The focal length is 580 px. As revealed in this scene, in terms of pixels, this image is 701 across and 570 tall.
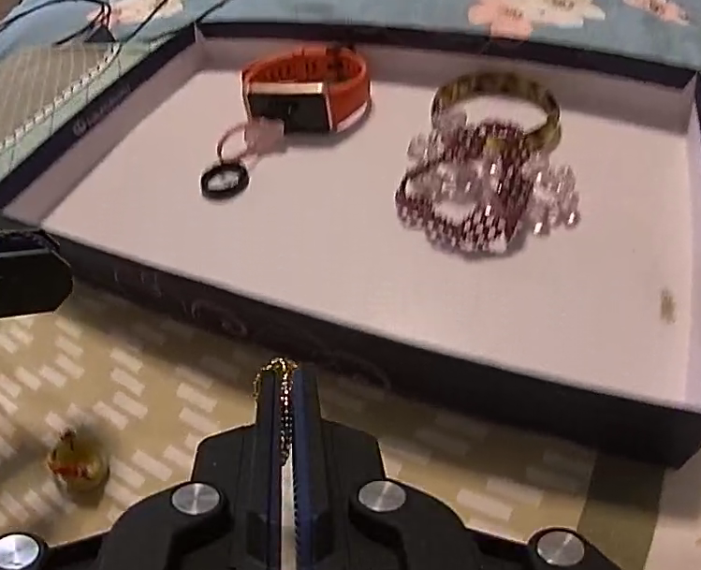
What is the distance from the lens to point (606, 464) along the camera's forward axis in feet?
0.494

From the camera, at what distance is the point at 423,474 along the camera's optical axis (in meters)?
0.159

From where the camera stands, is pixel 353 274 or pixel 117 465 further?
pixel 353 274

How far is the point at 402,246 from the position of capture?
21.7 centimetres

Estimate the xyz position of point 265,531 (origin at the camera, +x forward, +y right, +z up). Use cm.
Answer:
(7.8, -1.2, -3.6)

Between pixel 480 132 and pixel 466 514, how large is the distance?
0.476 ft

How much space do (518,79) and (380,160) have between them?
0.088 metres

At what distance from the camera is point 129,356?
19.9 cm

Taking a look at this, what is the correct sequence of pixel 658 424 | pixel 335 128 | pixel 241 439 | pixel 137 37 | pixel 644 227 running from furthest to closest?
pixel 137 37
pixel 335 128
pixel 644 227
pixel 658 424
pixel 241 439

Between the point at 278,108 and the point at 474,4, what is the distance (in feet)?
1.003

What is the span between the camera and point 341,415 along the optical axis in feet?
0.575

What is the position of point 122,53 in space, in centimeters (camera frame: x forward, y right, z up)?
(38.3, -16.9, 17.4)

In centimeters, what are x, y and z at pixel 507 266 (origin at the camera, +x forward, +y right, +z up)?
(20.5, 5.7, 0.6)

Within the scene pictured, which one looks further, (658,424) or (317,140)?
(317,140)

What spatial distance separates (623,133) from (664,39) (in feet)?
0.967

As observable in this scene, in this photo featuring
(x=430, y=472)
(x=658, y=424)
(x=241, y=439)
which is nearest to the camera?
(x=241, y=439)

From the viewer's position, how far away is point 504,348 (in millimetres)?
183

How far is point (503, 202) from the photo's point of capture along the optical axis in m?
0.215

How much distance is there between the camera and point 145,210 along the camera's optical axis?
9.96 inches

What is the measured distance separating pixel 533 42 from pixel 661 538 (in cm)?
22.7

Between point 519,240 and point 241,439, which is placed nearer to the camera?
point 241,439

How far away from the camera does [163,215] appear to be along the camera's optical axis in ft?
0.816

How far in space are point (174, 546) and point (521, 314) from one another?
147 mm
